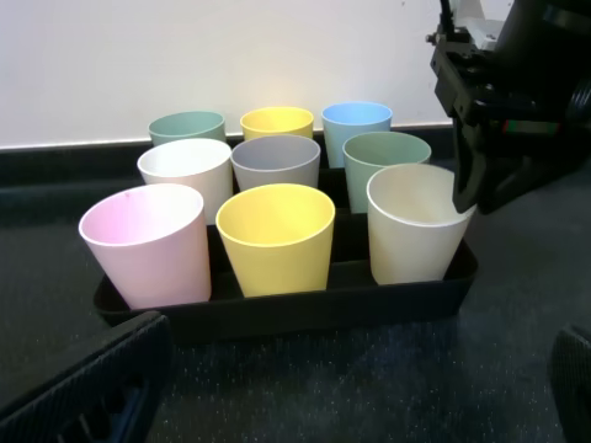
Query: If a scanner moves across this frame right to left, which of the yellow cup @ [276, 219] or the white cup @ [404, 252] gets scanned earlier?
a: the yellow cup
b: the white cup
Result: b: the white cup
Query: The arm nudges the white cup @ [404, 252] directly toward the yellow cup @ [276, 219]. In which image direction does the white cup @ [404, 252] move, left or right?
a: right
b: left
Result: b: left
